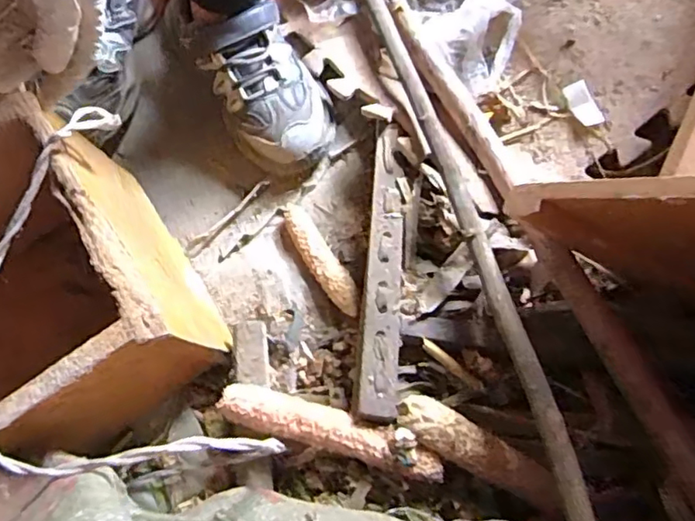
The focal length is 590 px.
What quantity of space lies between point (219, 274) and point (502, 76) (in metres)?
0.355

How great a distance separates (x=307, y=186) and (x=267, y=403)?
256 mm

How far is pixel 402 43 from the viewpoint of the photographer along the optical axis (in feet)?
1.984

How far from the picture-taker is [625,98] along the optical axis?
604 millimetres

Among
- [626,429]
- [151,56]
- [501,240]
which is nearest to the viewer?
[626,429]

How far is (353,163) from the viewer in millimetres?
631

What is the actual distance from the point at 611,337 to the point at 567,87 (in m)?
0.277

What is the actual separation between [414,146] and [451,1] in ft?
0.631

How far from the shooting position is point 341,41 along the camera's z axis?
0.659 metres

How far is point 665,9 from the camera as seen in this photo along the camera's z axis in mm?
594

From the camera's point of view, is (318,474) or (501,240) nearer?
(318,474)

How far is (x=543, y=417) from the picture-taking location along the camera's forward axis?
0.394m

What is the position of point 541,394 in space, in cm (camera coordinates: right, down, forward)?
(13.0, 9.0, 40.4)

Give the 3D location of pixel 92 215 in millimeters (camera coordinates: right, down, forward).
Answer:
(-181, -32, 412)

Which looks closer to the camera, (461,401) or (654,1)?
(461,401)

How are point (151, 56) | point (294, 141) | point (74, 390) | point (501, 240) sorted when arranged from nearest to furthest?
point (74, 390) < point (501, 240) < point (294, 141) < point (151, 56)

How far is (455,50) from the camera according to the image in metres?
0.639

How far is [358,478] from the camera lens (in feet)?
1.532

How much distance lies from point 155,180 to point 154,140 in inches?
2.07

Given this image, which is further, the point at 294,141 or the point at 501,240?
the point at 294,141

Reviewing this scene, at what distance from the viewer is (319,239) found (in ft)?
1.927

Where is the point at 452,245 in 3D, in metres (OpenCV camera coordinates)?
(0.094, -0.014, 0.537)

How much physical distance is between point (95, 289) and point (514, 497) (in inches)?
16.75
